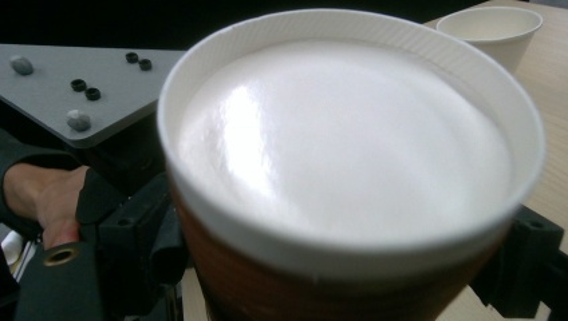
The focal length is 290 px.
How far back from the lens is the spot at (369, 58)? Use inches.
The depth is 3 in.
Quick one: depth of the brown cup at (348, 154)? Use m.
Approximately 0.06 m.
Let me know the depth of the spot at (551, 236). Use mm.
It's about 63 mm away.
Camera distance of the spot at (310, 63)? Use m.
Close to 0.08 m.
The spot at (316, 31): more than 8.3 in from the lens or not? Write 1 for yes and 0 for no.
0
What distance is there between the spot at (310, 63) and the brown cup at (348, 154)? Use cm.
roughly 3 cm
